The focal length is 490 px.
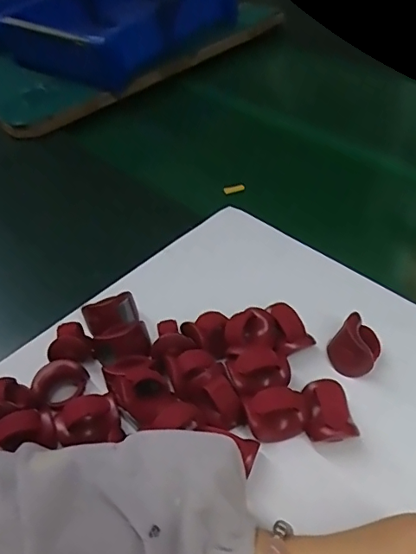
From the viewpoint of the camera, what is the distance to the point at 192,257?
45.8 cm

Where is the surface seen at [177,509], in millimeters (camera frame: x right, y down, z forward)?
(-13, 103, 210)

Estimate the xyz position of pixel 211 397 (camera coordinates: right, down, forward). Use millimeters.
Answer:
(2, 76, 300)

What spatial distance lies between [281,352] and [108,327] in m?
0.131

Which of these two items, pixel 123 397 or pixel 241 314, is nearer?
pixel 123 397

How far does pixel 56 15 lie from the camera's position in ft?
2.392

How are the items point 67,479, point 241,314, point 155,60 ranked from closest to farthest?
point 67,479, point 241,314, point 155,60

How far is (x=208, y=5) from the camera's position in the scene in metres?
0.715

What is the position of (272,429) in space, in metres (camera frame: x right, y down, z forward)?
(0.040, 0.095, 0.296)

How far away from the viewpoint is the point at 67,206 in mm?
735

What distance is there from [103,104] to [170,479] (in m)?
0.522

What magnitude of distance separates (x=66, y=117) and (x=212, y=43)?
27.1 centimetres

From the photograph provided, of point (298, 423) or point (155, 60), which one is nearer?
point (298, 423)

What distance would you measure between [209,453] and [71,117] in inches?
19.81

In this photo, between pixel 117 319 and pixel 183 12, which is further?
pixel 183 12

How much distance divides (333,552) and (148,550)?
80 millimetres

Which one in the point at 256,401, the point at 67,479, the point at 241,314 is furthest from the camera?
the point at 241,314

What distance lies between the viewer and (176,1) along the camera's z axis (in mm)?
675

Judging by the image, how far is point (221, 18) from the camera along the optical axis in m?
0.753

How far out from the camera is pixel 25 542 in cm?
20.5

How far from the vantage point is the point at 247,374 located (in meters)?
0.313

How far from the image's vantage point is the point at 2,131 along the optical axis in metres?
0.579

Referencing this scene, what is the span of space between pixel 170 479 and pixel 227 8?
72.8cm
